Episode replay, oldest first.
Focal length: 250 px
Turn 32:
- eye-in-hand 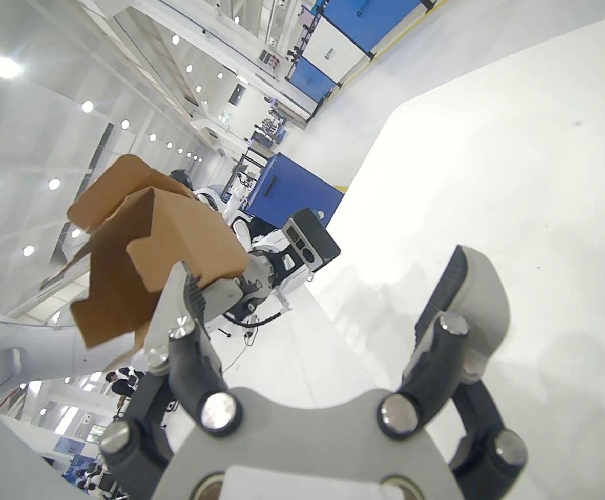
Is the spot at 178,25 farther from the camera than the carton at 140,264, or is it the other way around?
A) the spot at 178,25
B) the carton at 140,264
A)
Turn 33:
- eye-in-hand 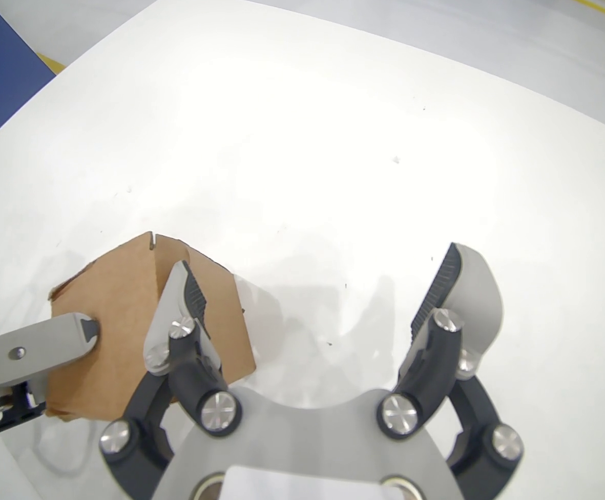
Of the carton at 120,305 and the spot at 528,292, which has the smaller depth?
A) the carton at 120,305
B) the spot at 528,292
A)
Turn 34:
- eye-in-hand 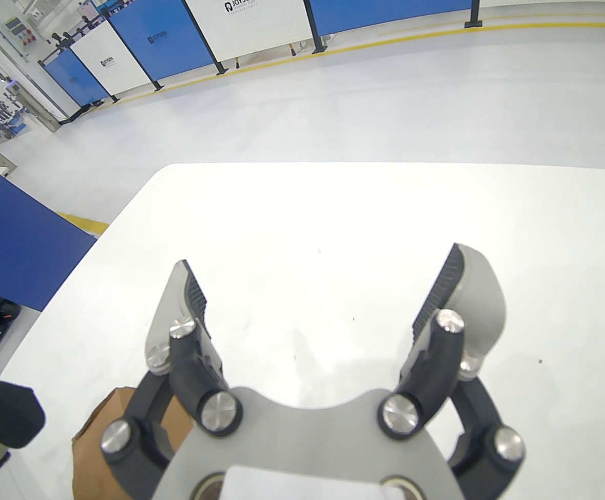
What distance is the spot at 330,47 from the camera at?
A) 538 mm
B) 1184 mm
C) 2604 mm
C)
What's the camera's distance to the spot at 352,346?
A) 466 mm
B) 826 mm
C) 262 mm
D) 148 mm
C)
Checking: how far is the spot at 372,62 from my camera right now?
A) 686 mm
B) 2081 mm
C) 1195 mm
B)
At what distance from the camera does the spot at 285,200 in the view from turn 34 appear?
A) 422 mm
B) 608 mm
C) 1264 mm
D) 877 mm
A)
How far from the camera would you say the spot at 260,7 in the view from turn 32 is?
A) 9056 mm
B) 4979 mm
B)
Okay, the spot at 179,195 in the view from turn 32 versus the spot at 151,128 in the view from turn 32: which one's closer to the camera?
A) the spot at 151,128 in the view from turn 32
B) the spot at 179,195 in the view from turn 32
B)
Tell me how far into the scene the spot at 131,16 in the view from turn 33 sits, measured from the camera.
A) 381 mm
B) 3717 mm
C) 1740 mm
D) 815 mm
C)
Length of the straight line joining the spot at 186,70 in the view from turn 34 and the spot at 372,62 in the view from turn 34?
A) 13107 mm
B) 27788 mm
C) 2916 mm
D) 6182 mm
C)
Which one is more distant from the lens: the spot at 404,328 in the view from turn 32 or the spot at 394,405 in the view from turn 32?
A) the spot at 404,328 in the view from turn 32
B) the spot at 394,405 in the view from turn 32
A)
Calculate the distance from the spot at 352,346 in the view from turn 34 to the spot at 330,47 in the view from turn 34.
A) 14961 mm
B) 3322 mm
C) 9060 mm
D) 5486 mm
B)
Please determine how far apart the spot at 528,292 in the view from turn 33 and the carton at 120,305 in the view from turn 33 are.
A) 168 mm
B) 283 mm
B)
